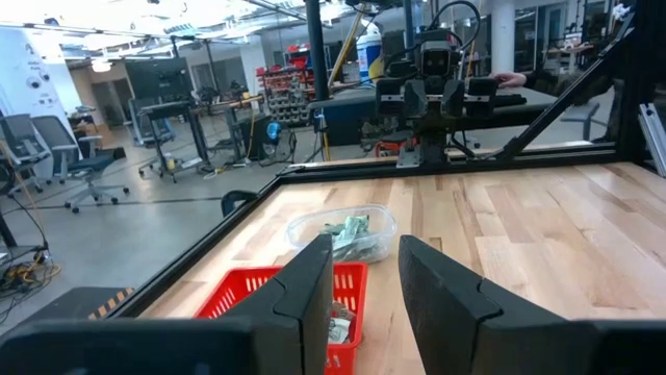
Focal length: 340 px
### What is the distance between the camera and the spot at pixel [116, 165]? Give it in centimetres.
It's 424.3 centimetres away.

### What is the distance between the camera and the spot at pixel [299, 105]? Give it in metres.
Close to 3.482 metres.

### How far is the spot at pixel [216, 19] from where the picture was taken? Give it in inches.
Looks like 148.9 inches.

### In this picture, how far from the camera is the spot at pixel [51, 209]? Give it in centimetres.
Estimated at 319.2 centimetres.

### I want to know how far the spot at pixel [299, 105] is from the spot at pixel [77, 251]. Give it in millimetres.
Somewhere around 2247 millimetres.

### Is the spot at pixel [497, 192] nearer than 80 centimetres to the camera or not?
Yes

